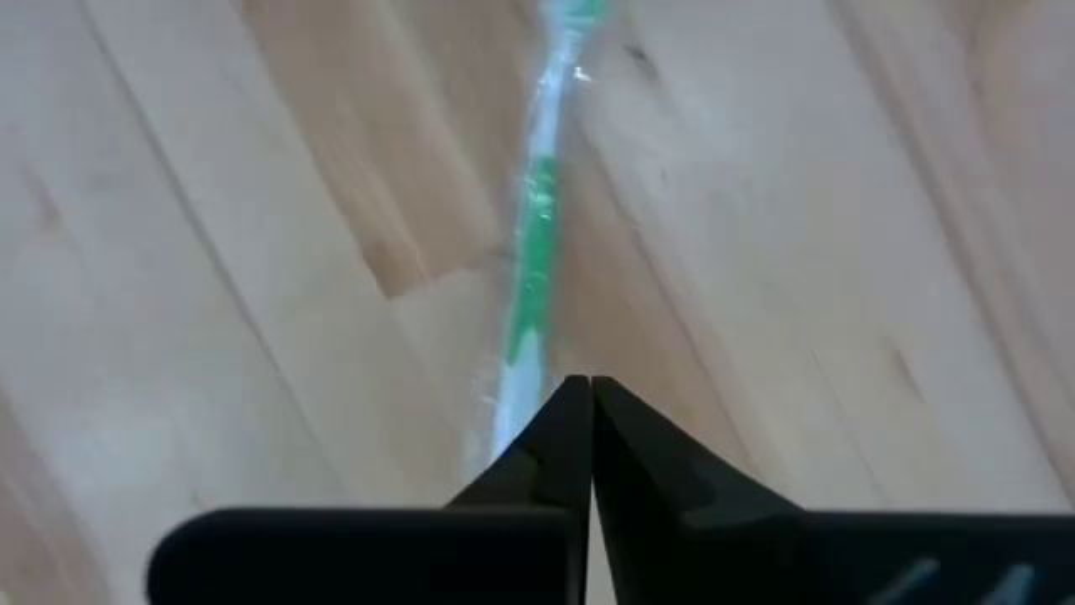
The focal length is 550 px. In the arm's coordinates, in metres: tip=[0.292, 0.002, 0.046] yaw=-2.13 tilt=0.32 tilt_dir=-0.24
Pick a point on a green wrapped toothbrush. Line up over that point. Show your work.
Green wrapped toothbrush: pixel (536, 276)
Going straight down, the gripper lands at: (591, 356)
Gap right in the picture ≈ -0.016 m
Gap up in the picture ≈ 0.024 m
Picture right, in the arm's axes = (cos(yaw), sin(yaw)) = (cos(-2.13), sin(-2.13)) = (-0.531, -0.848)
Picture up, in the arm's axes = (-sin(yaw), cos(yaw)) = (0.848, -0.531)
Move = gap right · picture right + gap up · picture up = -0.016 · (-0.531, -0.848) + 0.024 · (0.848, -0.531) = (0.029, 0.001) m
New position = tip + move = (0.292, 0.002) + (0.029, 0.001) = (0.321, 0.003) m
Distance to move = √(0.029² + 0.001²) = 0.029 m
Lined up already (within 0.02 m)? 0.029 ≥ 0.02, so no
